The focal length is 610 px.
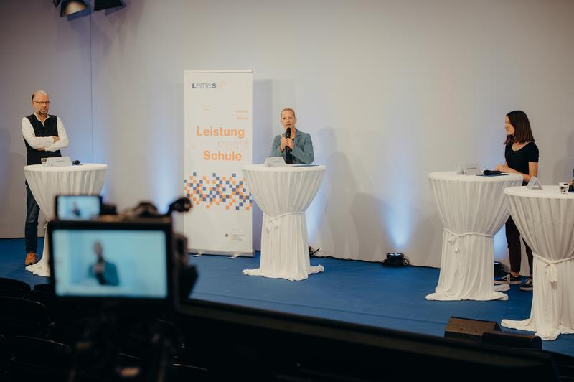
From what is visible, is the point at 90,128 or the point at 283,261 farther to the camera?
the point at 90,128

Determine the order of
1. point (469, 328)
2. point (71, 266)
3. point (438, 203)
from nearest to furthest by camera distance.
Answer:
point (71, 266) < point (469, 328) < point (438, 203)

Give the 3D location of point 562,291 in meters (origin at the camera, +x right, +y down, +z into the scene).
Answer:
(1.85, 0.68, 4.12)

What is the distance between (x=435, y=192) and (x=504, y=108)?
1.44 meters

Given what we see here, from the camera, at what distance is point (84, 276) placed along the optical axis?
145 centimetres

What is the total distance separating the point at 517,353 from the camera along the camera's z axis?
4.56ft

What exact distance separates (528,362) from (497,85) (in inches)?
198

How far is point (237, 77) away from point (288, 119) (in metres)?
1.00

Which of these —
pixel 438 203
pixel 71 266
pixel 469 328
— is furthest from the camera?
pixel 438 203

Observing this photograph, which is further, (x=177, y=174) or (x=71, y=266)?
(x=177, y=174)

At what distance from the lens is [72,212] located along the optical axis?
84.1 inches

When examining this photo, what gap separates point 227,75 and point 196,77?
376 mm

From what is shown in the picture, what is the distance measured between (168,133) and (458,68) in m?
3.52

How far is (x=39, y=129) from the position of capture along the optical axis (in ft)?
20.6

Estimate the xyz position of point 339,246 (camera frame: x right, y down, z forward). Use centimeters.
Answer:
(58, 62, 688)

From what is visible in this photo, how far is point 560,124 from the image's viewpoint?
574cm

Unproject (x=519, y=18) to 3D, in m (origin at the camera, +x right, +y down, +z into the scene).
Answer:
(2.21, -1.64, 5.83)

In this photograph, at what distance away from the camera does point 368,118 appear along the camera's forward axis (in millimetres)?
6590

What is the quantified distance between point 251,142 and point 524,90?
281 centimetres

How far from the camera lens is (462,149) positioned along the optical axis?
20.2ft

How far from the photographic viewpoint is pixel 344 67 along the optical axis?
667 cm

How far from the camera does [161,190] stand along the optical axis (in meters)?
7.66

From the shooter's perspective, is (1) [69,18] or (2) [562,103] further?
(1) [69,18]
